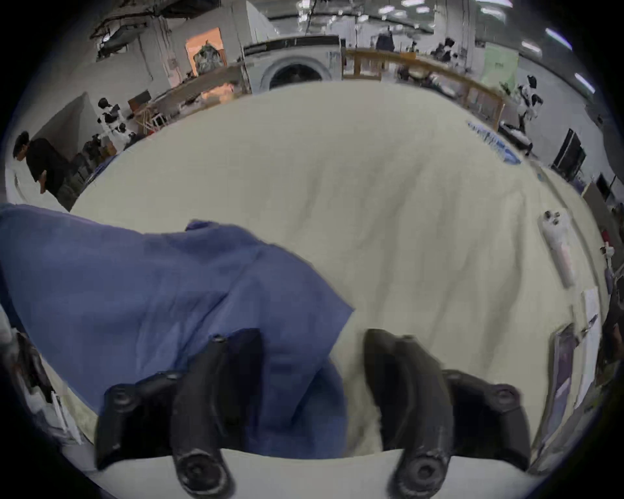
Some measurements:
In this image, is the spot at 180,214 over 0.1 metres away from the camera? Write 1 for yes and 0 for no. 1
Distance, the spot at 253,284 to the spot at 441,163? Somewhere around 0.29 metres.
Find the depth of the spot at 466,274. Approximately 0.12 metres.
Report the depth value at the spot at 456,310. About 0.11 metres from the camera.
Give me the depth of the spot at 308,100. 0.37 metres, roughly.
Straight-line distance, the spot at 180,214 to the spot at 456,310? It comes to 0.30 metres.
